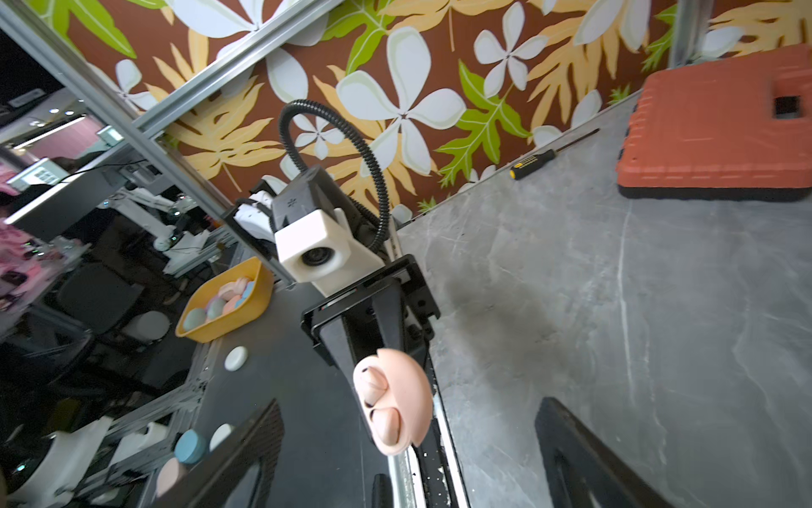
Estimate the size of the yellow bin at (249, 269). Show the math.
Real size: about 27.1 cm
Edges: (175, 329), (273, 277)
Apparent size = sqrt((273 - 175)^2 + (329 - 277)^2) = 111 px
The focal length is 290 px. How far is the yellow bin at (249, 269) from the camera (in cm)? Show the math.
Distance = focal length * real size / apparent size = 290 * 27.1 / 111 = 70.8 cm
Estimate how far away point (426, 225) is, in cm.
64.5
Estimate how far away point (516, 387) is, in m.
0.362
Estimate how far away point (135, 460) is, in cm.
56.2
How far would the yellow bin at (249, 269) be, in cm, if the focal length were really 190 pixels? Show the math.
Distance = focal length * real size / apparent size = 190 * 27.1 / 111 = 46.4 cm
